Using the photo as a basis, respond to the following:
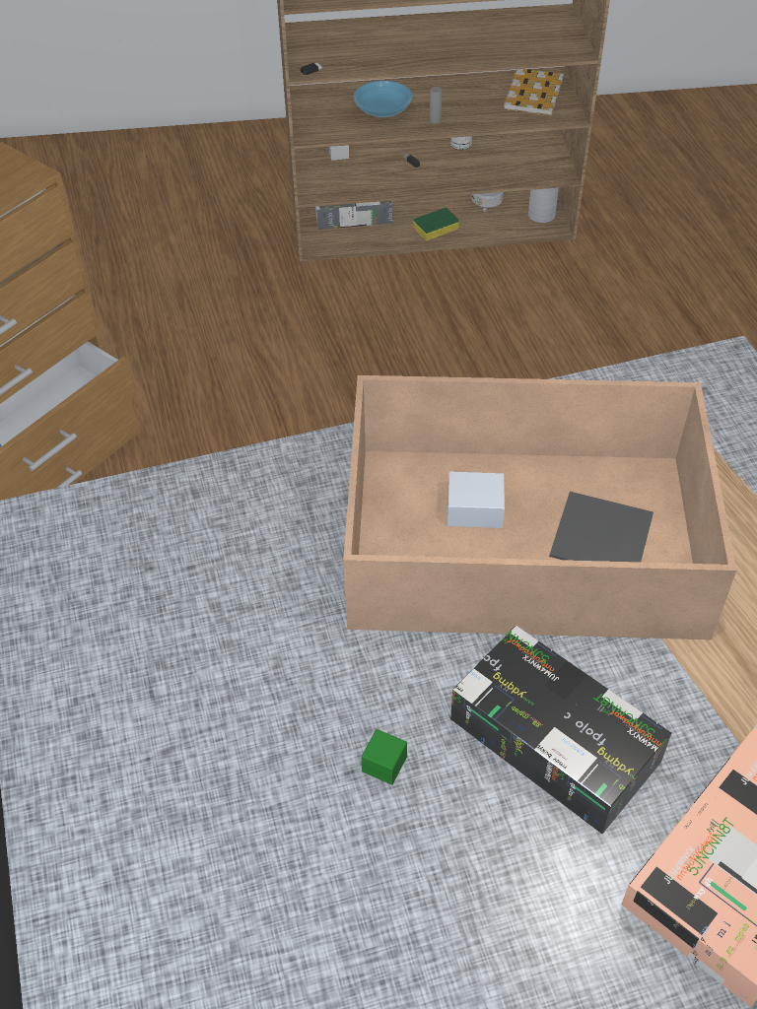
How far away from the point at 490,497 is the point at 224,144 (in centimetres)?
236.0

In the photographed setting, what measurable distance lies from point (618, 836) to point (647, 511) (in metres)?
0.392

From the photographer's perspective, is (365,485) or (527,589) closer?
(527,589)

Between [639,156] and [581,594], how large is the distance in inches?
95.86

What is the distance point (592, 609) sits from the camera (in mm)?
1200

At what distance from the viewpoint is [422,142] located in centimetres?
306.0

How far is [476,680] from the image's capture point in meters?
1.137

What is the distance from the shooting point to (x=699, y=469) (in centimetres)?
127.4

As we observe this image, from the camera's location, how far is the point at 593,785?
3.492 ft

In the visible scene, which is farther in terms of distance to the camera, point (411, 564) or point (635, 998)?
point (411, 564)

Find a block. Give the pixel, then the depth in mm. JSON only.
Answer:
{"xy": [383, 757], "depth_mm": 1113}

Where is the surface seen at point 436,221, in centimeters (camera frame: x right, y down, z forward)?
(14.9, -73.4, 306.3)

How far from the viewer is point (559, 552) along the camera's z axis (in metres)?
1.300

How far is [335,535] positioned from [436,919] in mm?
447

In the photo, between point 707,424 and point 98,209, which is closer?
point 707,424

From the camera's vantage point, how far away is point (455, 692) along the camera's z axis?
113.0 cm

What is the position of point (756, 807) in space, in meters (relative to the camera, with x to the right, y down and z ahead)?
(0.340, 0.272, 1.063)

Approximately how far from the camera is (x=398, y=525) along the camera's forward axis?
4.369ft
